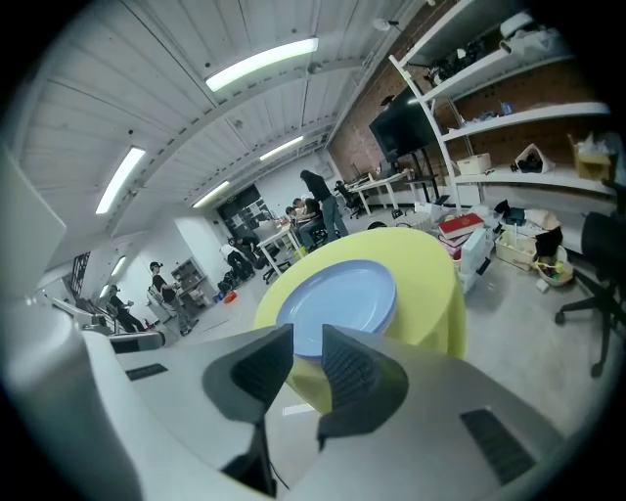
[INFO] line length pixel [339, 223] to the plate at [336, 301]: 2.59 m
[INFO] the plate at [336, 301] z-depth: 0.31 m
[INFO] pixel [339, 223] camera range: 2.75 m
[INFO] nearer to lens (pixel [186, 250] / pixel [265, 226]): Pixel [265, 226]
[INFO] sensor-to-pixel [201, 290] distance: 3.01 m
[INFO] pixel [424, 166]/pixel [177, 230] farther from lens: Pixel [177, 230]
